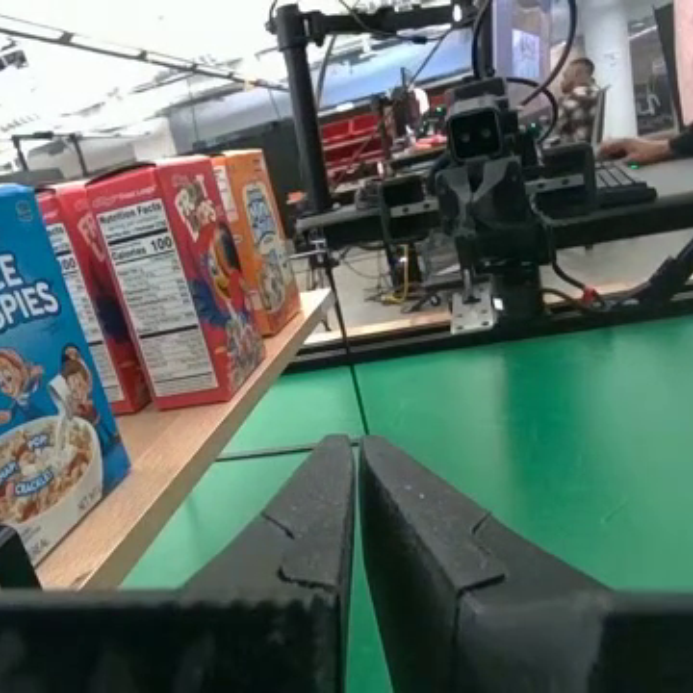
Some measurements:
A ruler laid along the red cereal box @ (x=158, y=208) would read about 12 cm.
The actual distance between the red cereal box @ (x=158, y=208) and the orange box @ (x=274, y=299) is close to 15 cm.
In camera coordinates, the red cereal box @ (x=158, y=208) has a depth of 29 cm.
